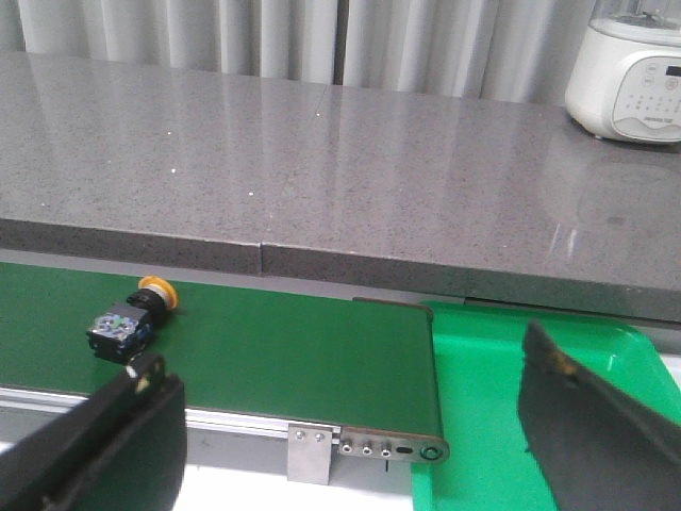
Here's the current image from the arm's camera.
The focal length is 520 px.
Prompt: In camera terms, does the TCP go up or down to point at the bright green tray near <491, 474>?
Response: down

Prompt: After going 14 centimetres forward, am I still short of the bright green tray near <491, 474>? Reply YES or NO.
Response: YES

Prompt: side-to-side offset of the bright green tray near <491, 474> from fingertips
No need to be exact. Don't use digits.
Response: thirteen centimetres to the right

